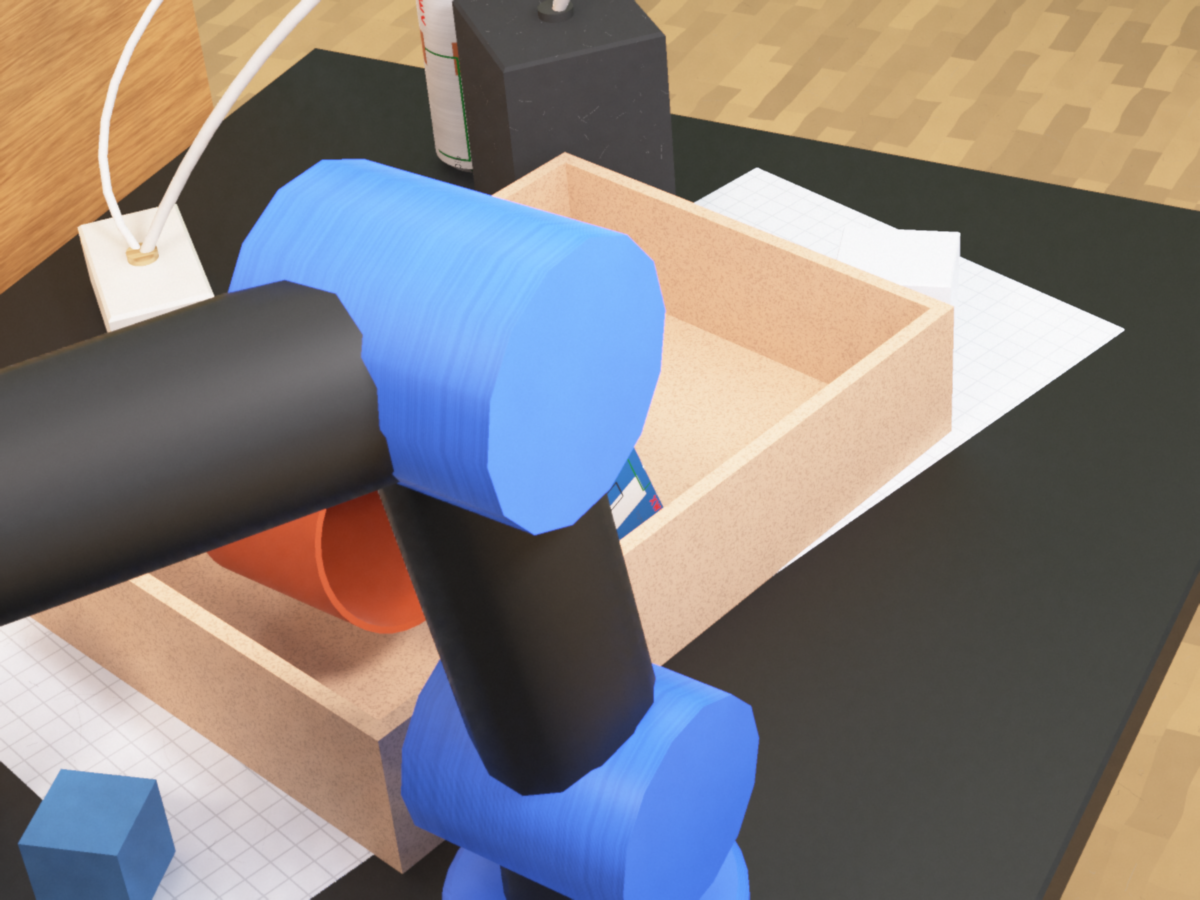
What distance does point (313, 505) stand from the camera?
65.1 cm

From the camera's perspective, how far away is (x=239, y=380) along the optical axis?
0.624 meters

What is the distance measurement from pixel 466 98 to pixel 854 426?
37.5 cm

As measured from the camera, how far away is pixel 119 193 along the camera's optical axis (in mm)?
1556

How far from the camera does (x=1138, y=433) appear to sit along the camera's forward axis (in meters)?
1.118

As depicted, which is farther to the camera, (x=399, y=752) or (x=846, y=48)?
(x=846, y=48)

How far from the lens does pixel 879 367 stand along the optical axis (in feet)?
3.459

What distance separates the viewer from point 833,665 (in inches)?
39.35

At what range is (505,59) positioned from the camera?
1214 millimetres

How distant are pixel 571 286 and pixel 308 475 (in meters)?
0.092

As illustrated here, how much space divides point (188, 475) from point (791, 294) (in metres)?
0.576

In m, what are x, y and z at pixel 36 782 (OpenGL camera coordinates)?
(-0.245, -0.144, -0.978)

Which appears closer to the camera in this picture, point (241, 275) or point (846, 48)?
point (241, 275)

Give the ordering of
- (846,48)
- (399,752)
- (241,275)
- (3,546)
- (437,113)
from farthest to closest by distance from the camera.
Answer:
(846,48) > (437,113) > (399,752) > (241,275) > (3,546)

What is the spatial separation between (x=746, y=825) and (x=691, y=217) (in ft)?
1.222

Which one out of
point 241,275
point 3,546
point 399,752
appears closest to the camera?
point 3,546

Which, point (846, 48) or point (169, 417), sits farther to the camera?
point (846, 48)

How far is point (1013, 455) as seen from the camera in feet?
3.647

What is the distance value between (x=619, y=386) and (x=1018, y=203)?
0.688 m

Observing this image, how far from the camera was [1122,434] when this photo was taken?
1.118 m

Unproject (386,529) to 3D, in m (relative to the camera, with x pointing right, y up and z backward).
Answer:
(-0.096, -0.036, -1.018)

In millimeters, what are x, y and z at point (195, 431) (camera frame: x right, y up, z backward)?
(-112, 5, -621)

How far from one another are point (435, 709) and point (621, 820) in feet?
0.276
